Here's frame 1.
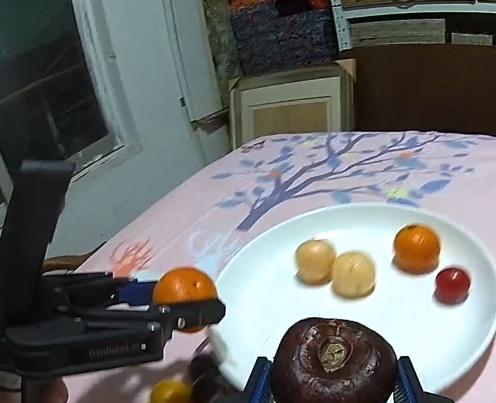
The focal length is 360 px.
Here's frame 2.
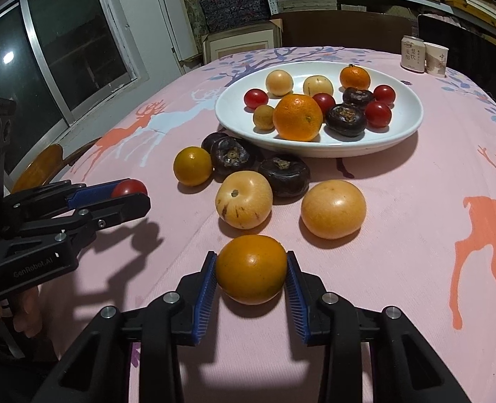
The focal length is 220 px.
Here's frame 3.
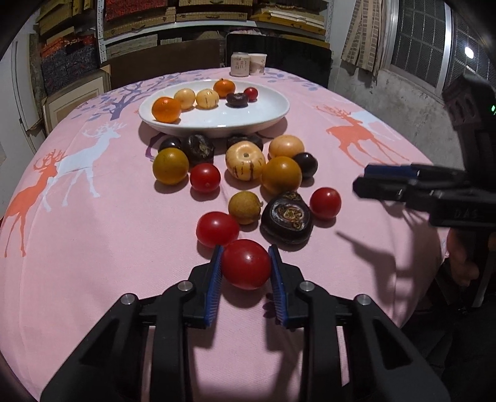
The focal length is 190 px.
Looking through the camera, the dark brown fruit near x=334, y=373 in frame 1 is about 9.8 cm away.
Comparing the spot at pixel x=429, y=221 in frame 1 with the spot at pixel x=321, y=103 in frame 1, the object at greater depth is the spot at pixel x=321, y=103 in frame 1.
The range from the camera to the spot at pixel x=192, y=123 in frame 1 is 173.4 cm.
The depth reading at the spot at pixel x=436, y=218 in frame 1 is 33.1 cm.
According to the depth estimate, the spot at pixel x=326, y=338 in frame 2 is 6.1 cm from the camera.
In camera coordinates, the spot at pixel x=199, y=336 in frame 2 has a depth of 6.7 cm.
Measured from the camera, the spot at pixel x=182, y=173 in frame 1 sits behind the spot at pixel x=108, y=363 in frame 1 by 157.4 cm.
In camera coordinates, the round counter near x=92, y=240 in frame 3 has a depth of 13.0 cm.
